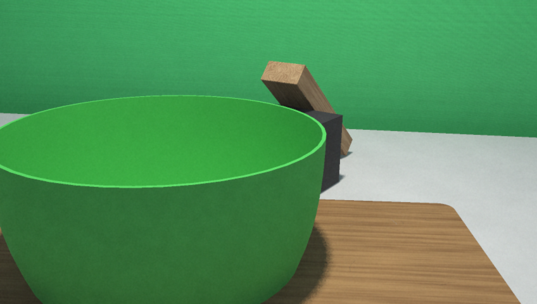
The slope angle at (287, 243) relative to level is 81°.
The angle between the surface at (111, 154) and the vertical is 7°.
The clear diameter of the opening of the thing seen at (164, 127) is 24.7cm.
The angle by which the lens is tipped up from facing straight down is 72°.
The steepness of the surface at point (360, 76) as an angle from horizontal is 90°.
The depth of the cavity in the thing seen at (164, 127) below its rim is 10.1cm.
